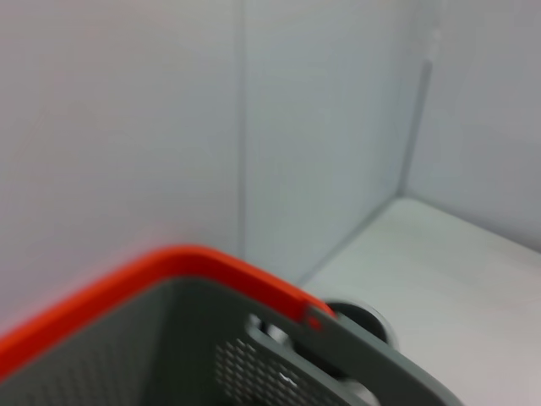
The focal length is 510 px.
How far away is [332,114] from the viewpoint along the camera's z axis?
0.54 meters

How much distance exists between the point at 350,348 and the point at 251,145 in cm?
19.0

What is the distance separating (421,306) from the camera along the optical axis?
61.0 cm

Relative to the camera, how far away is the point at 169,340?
419 mm

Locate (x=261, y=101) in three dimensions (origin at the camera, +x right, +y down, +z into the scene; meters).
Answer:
(-0.003, -0.087, 0.426)

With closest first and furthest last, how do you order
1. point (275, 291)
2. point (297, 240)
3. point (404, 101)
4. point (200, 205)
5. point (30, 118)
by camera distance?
point (30, 118)
point (275, 291)
point (200, 205)
point (297, 240)
point (404, 101)

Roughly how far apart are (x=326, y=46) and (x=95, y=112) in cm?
24.9

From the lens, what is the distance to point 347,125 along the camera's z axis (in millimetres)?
569

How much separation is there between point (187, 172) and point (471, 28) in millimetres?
430

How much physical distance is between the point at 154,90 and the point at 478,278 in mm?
495

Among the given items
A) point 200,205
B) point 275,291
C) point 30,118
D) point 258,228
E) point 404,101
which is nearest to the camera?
point 30,118

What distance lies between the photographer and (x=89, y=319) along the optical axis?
354 mm

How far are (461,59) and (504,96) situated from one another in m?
0.07

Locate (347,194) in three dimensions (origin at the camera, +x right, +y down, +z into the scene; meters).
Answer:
(0.104, -0.015, 0.644)

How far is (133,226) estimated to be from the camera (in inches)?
14.31

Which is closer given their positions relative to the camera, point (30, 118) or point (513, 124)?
point (30, 118)

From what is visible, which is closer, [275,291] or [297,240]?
[275,291]

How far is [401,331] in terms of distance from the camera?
57.9 centimetres

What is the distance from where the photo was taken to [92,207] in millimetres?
329

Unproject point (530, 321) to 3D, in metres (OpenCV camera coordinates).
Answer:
(0.305, 0.133, 0.598)

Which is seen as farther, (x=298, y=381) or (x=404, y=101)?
(x=404, y=101)

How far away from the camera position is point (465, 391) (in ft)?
1.71

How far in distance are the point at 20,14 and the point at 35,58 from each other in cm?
2.2
